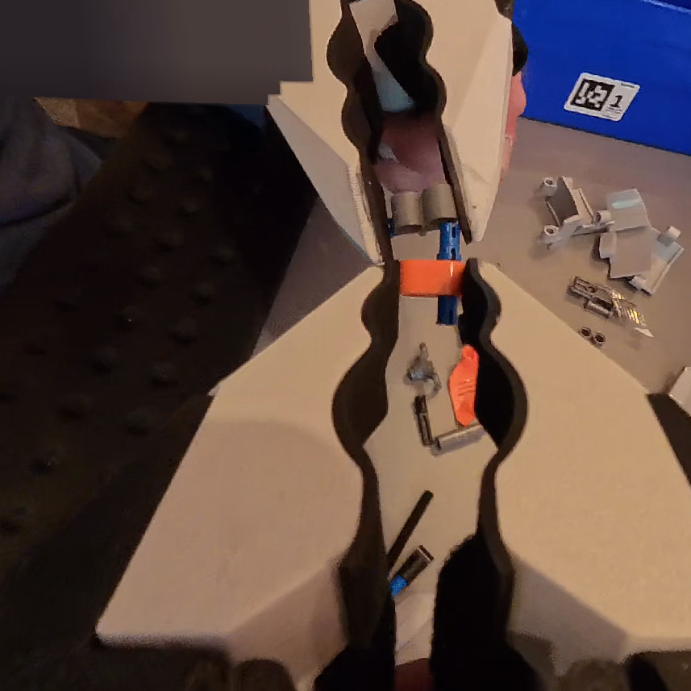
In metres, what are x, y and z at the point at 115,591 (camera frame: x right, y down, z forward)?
(-0.023, 0.025, 0.071)

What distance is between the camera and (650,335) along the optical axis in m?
0.336

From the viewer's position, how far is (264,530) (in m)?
0.076

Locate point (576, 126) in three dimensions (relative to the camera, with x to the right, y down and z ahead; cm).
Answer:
(16.2, -15.2, 42.4)

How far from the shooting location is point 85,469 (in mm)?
250

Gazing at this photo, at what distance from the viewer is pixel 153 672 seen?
0.064 meters

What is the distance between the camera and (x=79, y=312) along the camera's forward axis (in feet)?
0.925

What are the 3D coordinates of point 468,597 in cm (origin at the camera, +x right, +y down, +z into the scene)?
(5.2, 9.9, 25.7)

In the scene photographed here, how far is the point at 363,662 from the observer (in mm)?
242

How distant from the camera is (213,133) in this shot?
13.60 inches

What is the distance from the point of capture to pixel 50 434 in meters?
0.255

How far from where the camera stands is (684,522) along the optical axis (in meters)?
0.070
